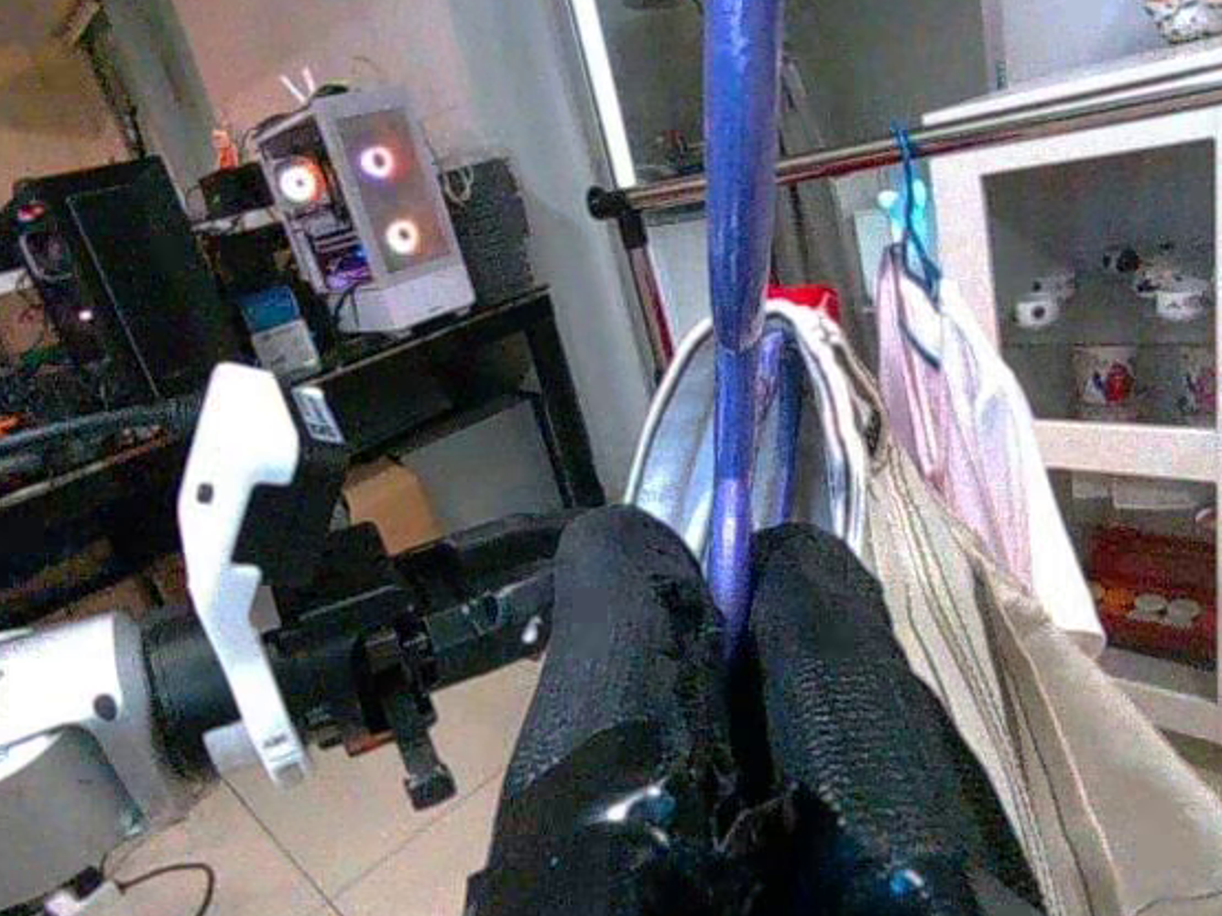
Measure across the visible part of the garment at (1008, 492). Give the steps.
Physical size ≈ 31.7 cm
Endpoints: (877, 288), (1104, 640)
Size in pixels = sqrt((1104 - 877)^2 + (640 - 288)^2) = 419 px
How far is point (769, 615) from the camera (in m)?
0.08
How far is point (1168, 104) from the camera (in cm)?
51.2
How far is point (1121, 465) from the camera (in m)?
1.03
